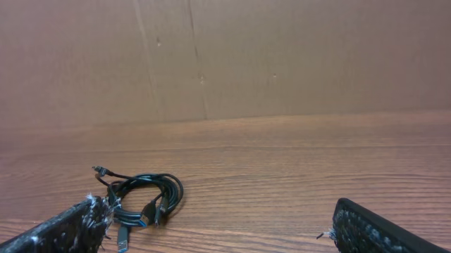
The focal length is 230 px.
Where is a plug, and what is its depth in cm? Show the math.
Position in the image: (148, 213)
Edge pixels: (145, 226), (151, 201)
Size in the image = sqrt((151 - 145)^2 + (226 - 201)^2) = 26 px
Real size ≈ 3.5 cm
Depth = focal length * real size / size in the image = 230 * 3.5 / 26 = 31.0 cm
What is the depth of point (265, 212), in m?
0.327
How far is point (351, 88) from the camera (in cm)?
56.3
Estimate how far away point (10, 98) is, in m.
0.754
